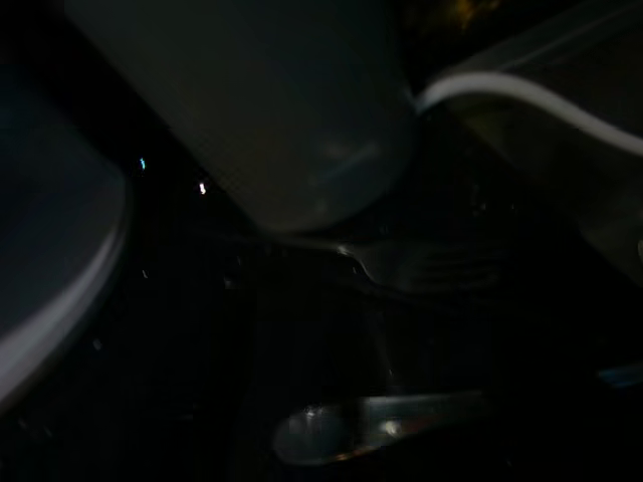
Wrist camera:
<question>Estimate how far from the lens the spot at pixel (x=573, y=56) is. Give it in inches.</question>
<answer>10.4</answer>
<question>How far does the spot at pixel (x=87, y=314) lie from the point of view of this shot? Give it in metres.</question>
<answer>0.202</answer>
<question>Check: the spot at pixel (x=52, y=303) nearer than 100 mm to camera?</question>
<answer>no</answer>
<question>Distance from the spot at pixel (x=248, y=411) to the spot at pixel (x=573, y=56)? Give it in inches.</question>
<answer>11.4</answer>
